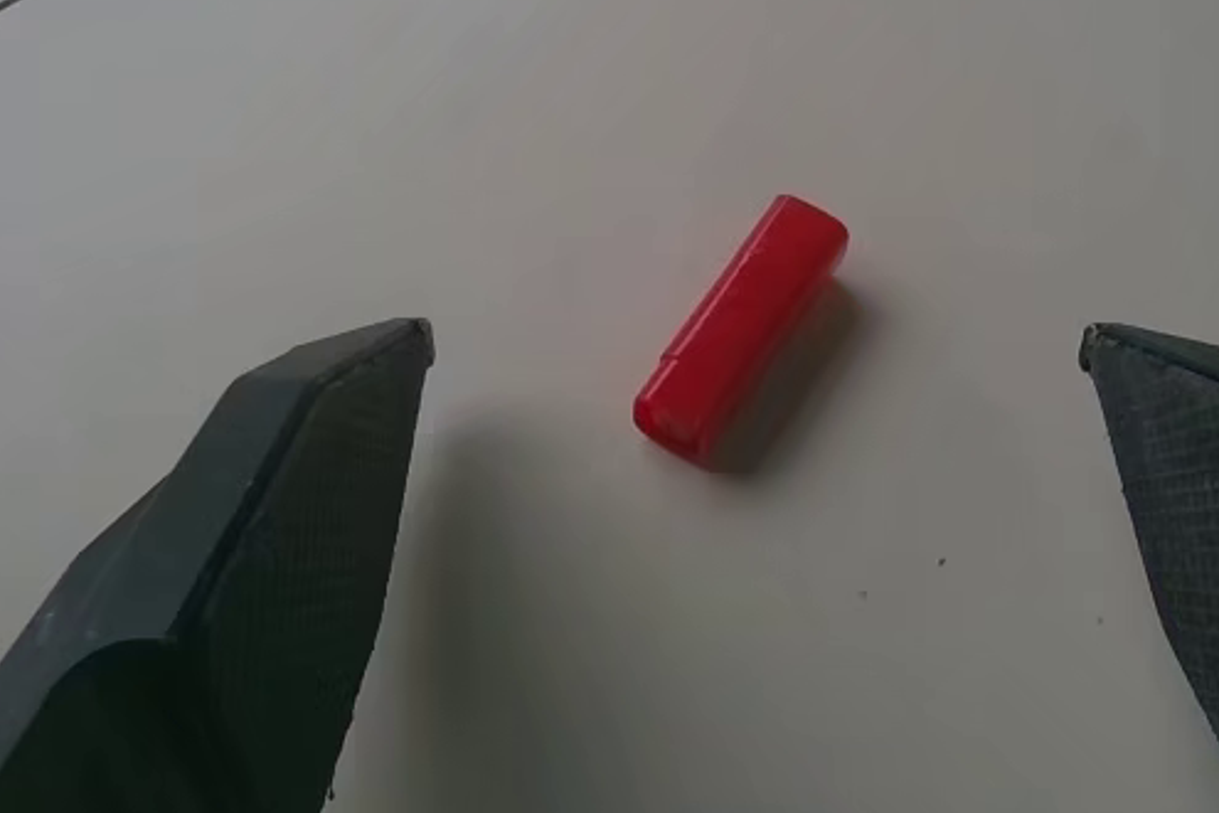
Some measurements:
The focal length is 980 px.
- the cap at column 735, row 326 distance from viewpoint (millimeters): 108
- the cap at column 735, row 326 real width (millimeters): 10
